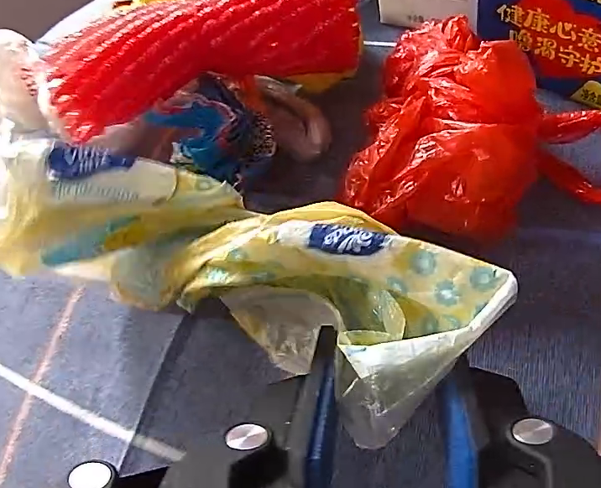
red plastic bag pixel:
<456, 129>
